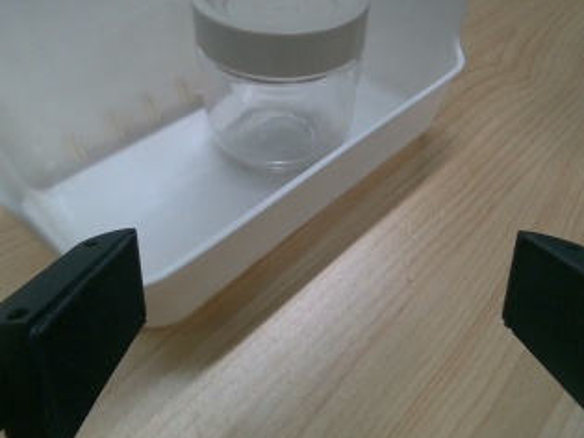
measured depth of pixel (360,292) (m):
0.188
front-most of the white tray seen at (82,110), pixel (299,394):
pixel (299,394)
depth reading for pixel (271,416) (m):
0.155
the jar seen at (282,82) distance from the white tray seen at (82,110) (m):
0.121
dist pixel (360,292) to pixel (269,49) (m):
0.112
